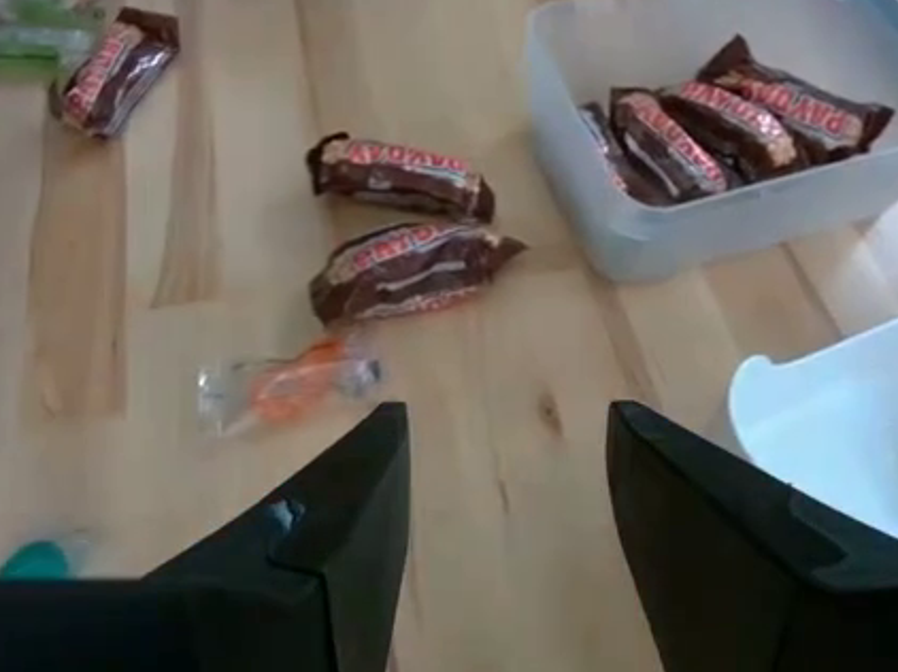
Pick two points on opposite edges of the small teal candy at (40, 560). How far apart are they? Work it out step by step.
Actual size ≈ 2.4 cm
Edges: (7, 560), (69, 560)
Size in pixels = 69 - 7 = 62 px
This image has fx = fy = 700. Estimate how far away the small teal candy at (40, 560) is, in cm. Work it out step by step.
Distance = focal length · actual size / size in pixels = 700 · 2.4 / 62 = 27.1 cm
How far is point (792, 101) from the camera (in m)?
0.351
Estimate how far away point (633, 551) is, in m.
0.096
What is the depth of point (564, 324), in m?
0.315
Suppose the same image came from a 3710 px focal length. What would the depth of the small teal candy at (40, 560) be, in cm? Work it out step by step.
Distance = focal length · actual size / size in pixels = 3710 · 2.4 / 62 = 143.6 cm
